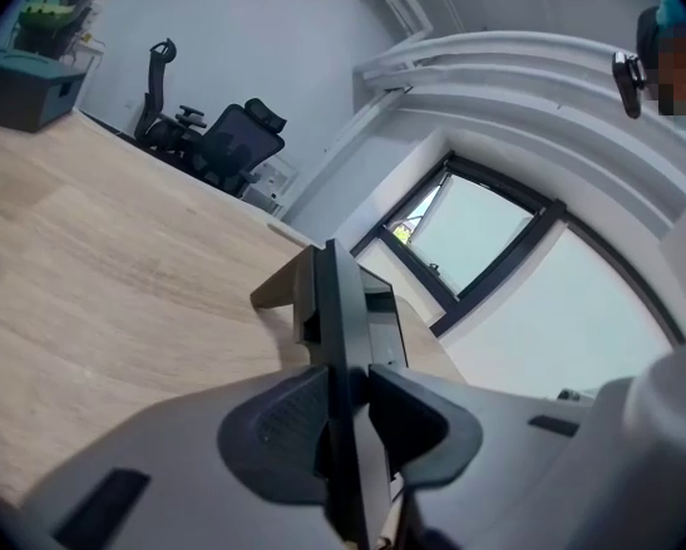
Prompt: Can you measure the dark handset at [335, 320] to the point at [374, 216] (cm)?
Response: about 141 cm

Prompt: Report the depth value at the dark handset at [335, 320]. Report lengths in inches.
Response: about 4 in

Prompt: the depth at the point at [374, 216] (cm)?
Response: about 141 cm

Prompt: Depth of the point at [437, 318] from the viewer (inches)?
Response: about 39 in

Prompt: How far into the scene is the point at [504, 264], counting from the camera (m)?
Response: about 0.80 m

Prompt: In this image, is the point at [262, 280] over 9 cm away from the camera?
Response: yes

